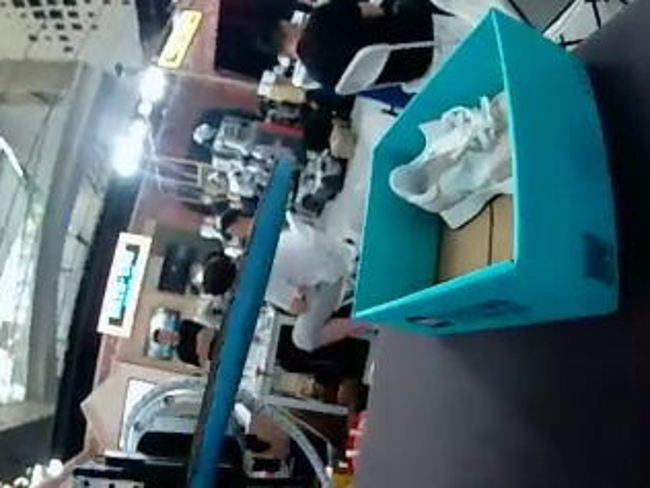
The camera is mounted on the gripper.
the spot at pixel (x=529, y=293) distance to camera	35.2 cm.
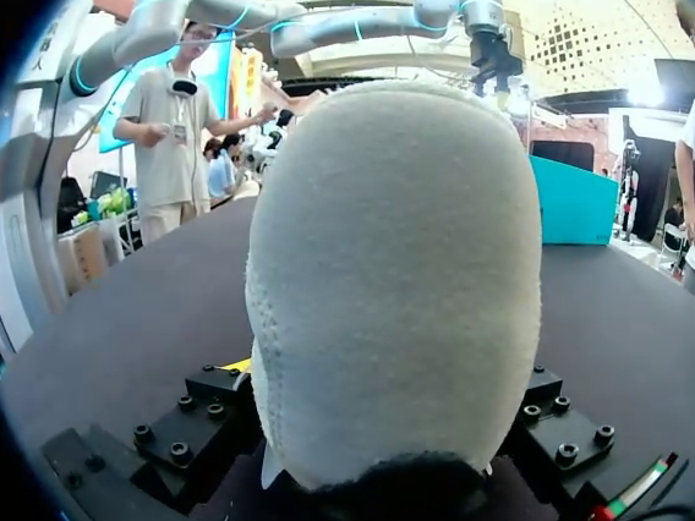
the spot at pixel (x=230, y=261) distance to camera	30.1 cm.
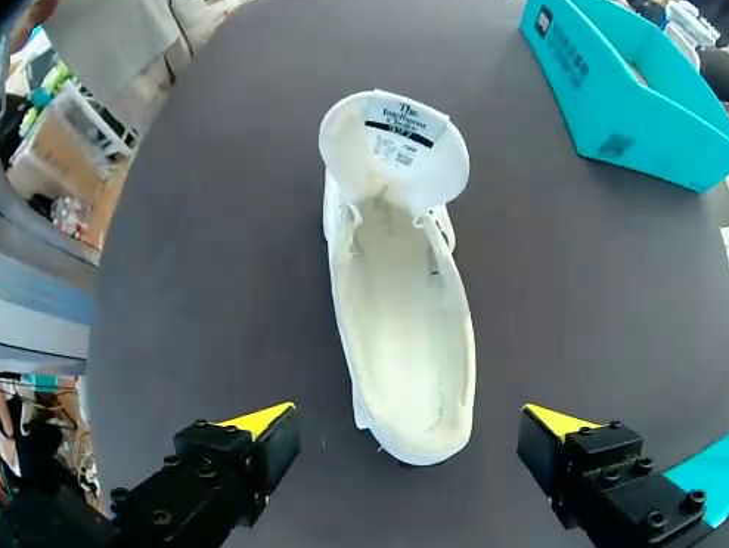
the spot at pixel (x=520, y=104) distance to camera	33.5 cm.
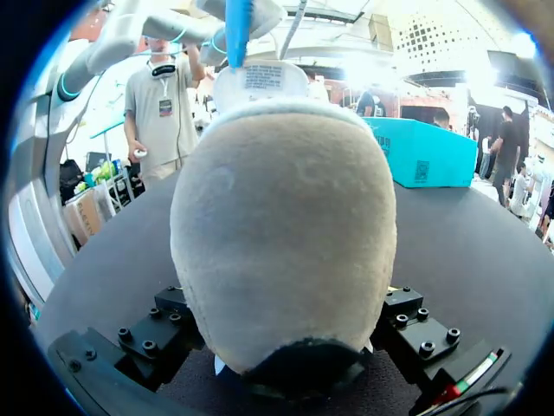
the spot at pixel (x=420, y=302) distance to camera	6.1 cm.
